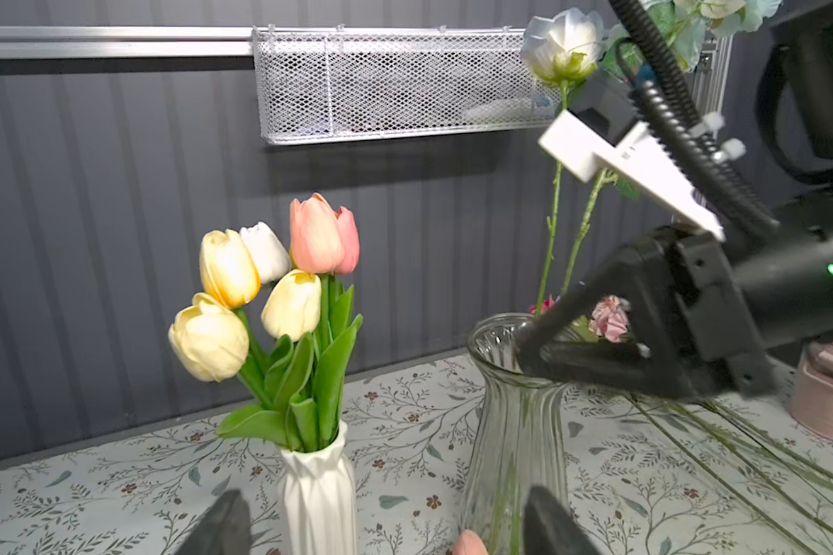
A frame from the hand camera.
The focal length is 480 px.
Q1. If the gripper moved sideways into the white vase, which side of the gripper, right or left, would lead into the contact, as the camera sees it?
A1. Left

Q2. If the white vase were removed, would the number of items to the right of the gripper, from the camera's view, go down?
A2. No

